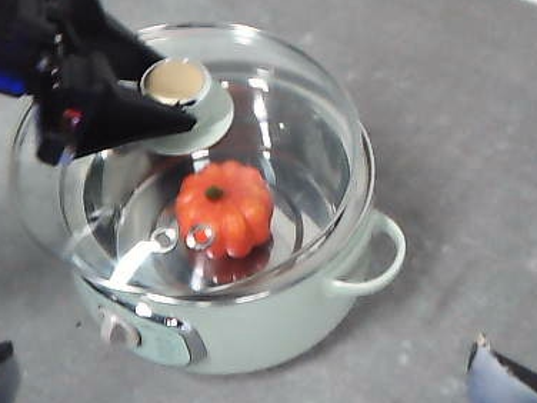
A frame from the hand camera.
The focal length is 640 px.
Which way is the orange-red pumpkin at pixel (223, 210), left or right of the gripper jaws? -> Compared with the jaws, the orange-red pumpkin at pixel (223, 210) is off to the left.
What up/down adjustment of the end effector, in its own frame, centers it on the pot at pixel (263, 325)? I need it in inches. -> The up/down offset of the pot at pixel (263, 325) from the tool axis, in the gripper's frame, is 5.8 inches down.
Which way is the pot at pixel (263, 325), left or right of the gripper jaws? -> Compared with the jaws, the pot at pixel (263, 325) is off to the right.
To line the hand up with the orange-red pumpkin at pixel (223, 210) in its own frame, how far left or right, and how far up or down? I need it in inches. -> To center the orange-red pumpkin at pixel (223, 210) on the tool axis, the gripper moves 0.6 inches to the left and 3.5 inches down.
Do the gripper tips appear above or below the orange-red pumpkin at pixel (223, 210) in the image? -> In the image, the gripper tips are below the orange-red pumpkin at pixel (223, 210).
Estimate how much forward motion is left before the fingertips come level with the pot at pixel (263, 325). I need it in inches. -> Projected onto the approach axis, the distance from the fingertips to the pot at pixel (263, 325) comes to 11.0 inches.
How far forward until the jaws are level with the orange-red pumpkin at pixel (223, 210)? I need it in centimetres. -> In the gripper's forward direction, the gap from the tips to the orange-red pumpkin at pixel (223, 210) measures 35.2 centimetres.
